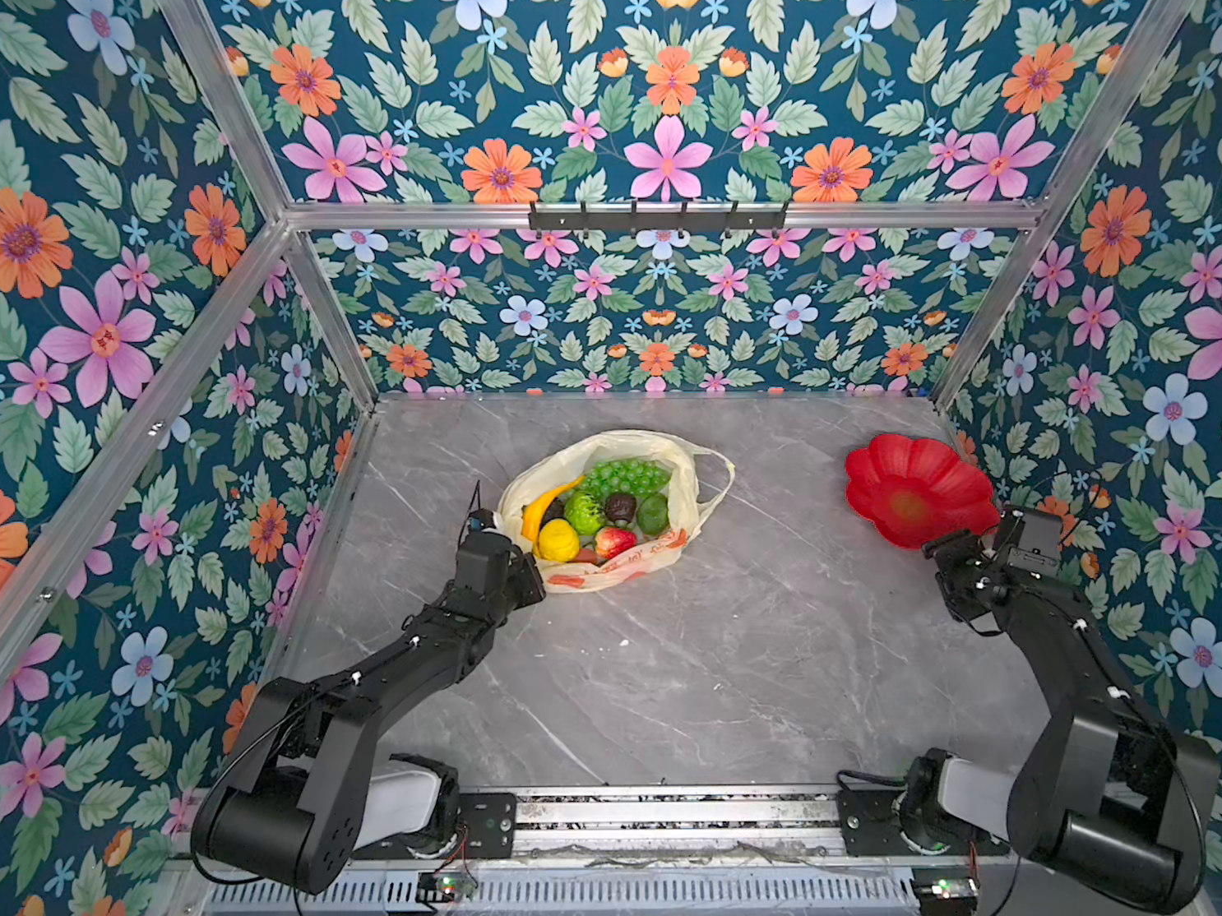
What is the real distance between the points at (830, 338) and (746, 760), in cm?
76.5
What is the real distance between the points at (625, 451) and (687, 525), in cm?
15.7
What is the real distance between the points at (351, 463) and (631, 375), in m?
0.582
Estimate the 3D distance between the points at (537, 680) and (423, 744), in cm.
17.1
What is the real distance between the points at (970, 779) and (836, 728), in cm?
23.9
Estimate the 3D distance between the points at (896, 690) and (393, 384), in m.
1.072
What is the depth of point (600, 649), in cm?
90.3
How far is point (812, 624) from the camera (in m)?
0.935
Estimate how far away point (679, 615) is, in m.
0.941
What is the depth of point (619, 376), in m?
1.233
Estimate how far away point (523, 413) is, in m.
1.205
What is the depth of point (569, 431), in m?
1.178
